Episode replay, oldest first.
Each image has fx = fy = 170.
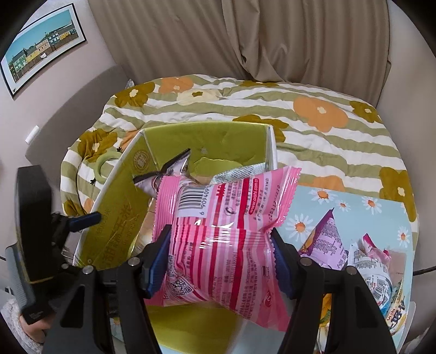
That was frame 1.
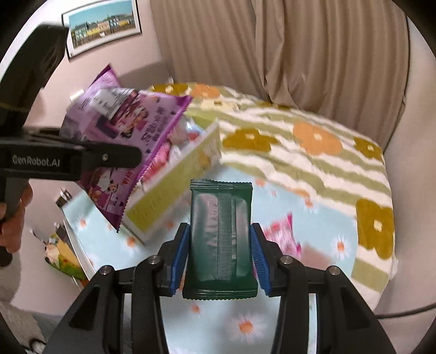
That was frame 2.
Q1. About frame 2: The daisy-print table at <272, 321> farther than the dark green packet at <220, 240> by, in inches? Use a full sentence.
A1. The front-to-back separation from the dark green packet at <220, 240> back to the daisy-print table at <272, 321> is 3.3 inches.

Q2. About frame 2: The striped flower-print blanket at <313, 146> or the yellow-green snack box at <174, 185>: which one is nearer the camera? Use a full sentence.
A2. Out of the striped flower-print blanket at <313, 146> and the yellow-green snack box at <174, 185>, closest to the camera is the yellow-green snack box.

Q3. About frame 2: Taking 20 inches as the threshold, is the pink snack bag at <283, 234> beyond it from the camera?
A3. no

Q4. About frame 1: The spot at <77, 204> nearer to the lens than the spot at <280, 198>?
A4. no

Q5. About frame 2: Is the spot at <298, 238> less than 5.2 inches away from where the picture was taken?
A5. no

